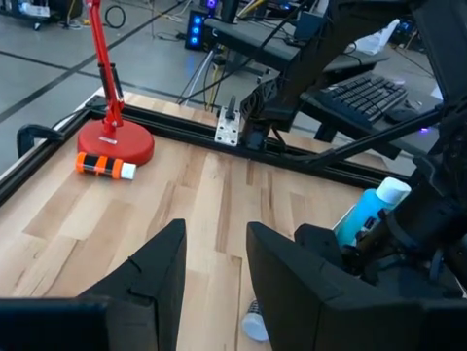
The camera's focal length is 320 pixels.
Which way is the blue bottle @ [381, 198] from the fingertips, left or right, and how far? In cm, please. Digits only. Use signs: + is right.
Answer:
+23.5
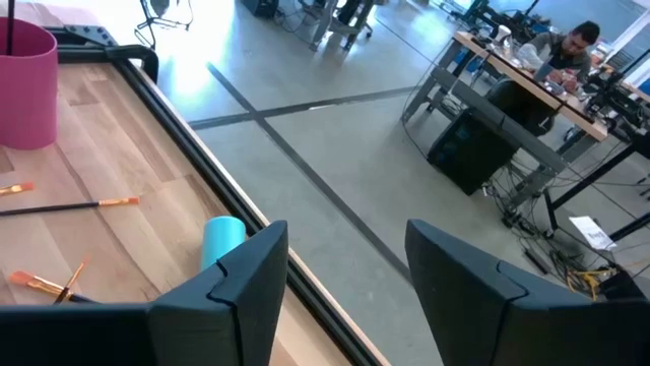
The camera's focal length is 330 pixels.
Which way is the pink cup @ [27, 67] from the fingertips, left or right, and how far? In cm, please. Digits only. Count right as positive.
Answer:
-31.2
